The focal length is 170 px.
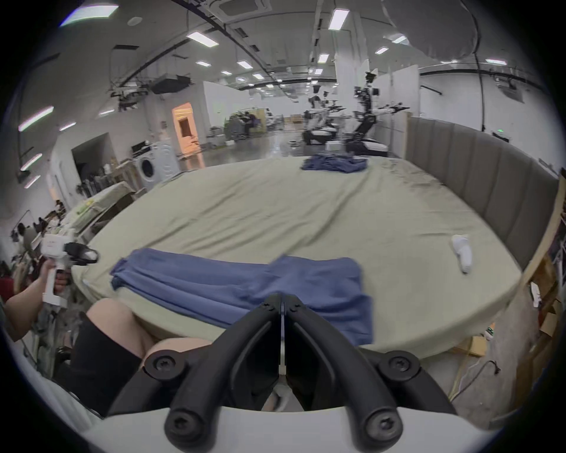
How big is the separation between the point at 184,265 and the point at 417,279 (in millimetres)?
530

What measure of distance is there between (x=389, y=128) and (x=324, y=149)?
155.4cm

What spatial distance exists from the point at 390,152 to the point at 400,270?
12.195ft

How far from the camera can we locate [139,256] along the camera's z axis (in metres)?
0.399

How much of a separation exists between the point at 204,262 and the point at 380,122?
436.8cm

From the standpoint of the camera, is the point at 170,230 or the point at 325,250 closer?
the point at 325,250

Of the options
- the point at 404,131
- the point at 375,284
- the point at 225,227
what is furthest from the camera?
the point at 404,131

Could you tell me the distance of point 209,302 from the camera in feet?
0.910

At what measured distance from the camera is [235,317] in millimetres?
253

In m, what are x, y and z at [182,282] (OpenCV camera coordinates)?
(-0.224, 0.123, 0.317)

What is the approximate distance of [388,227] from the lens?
1.345 feet

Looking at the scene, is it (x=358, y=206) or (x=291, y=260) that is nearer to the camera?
(x=291, y=260)

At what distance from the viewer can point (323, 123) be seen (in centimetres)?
375.8

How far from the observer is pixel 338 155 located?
88.6 cm

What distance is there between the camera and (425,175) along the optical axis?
2.337 ft

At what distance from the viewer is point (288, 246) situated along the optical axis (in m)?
0.393

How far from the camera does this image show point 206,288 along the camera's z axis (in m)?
0.304

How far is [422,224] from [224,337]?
1.871 ft

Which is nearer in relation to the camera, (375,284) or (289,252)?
(375,284)

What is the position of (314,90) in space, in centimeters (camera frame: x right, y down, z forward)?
(76.2, -331.1, 314.2)

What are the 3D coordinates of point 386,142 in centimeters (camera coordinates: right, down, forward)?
(228.9, -187.8, 295.4)

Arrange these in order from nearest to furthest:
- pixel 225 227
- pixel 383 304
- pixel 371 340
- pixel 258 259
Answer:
pixel 371 340
pixel 383 304
pixel 258 259
pixel 225 227

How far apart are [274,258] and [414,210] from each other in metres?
0.500
